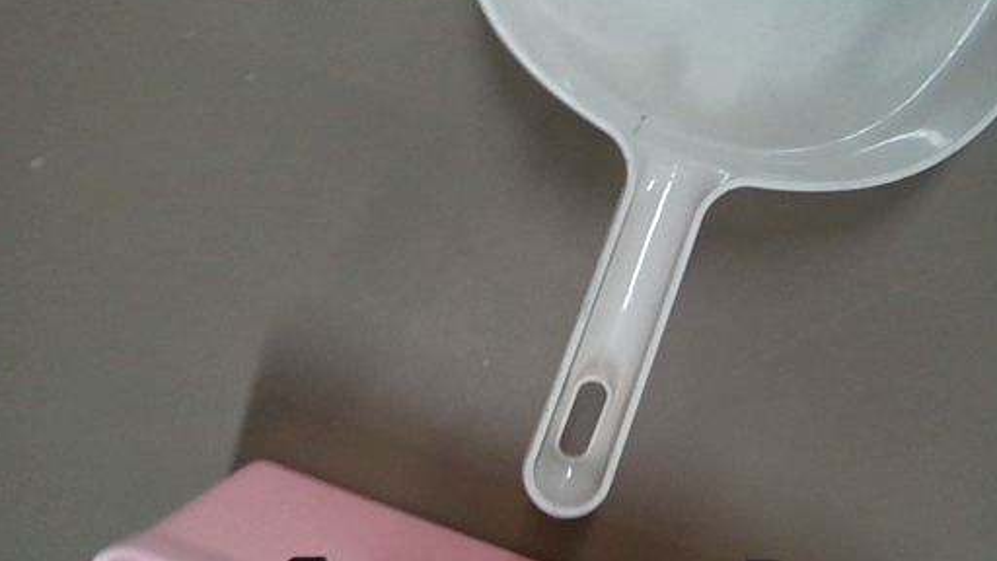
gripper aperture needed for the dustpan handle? About 0.029 metres
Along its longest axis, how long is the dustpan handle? About 0.130 metres
